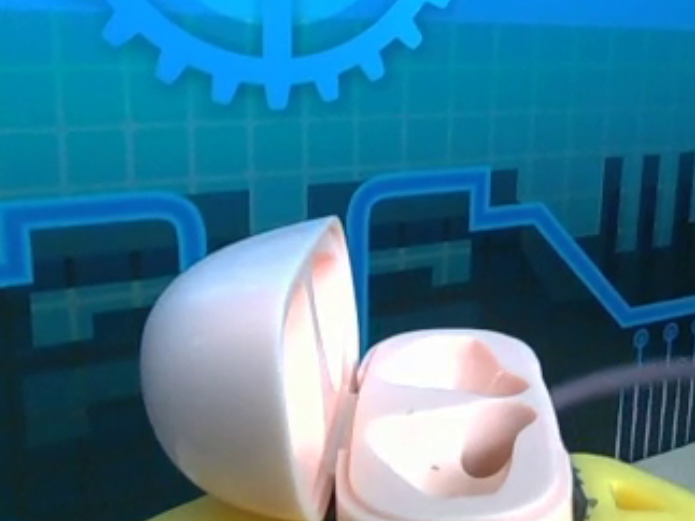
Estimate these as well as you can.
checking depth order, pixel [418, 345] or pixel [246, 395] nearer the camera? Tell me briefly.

Looking at pixel [418, 345] and pixel [246, 395], what sits nearer the lens is pixel [246, 395].

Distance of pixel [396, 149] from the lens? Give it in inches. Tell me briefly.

From the lens, pixel [396, 149] is about 23.4 in away.

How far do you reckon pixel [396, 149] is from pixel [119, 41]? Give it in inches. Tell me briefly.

distance from pixel [396, 149] to pixel [119, 41] is roughly 7.8 in

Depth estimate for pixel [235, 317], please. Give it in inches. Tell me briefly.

The camera sees pixel [235, 317] at a depth of 2.7 in.

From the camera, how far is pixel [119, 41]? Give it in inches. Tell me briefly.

In this image, the depth of pixel [119, 41] is roughly 19.7 in.

